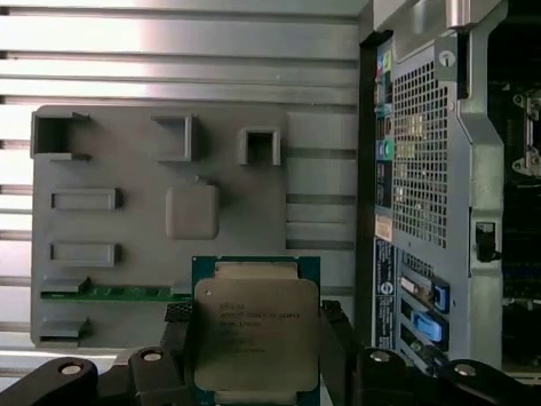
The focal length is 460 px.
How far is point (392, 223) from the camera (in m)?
0.337
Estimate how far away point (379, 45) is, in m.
0.375
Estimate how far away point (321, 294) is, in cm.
39.4
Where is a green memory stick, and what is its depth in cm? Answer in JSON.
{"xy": [111, 293], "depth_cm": 37.2}
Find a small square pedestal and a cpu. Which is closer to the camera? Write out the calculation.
Small square pedestal: pixel (191, 209), depth ≈ 25.1 cm
Cpu: pixel (252, 341), depth ≈ 15.2 cm
Compare the depths: 15.2 < 25.1
Closer to the camera: cpu
